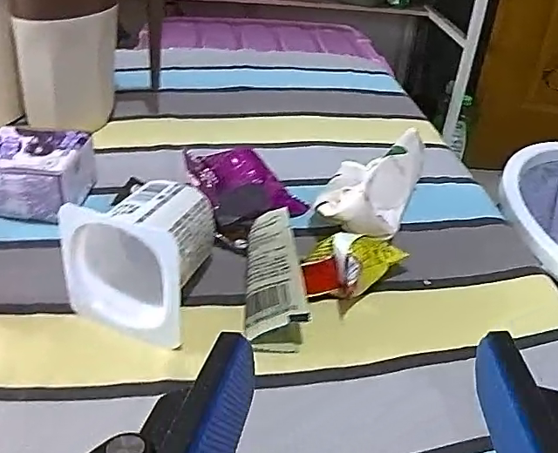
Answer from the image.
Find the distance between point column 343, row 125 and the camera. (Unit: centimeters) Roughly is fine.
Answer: 44 cm
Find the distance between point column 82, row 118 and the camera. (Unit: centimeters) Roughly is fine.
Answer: 39 cm
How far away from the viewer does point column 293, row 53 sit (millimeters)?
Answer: 564 mm
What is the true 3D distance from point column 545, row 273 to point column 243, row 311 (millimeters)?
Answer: 190 mm
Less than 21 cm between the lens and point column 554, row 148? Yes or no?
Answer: no
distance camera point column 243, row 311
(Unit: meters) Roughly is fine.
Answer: 0.27 m
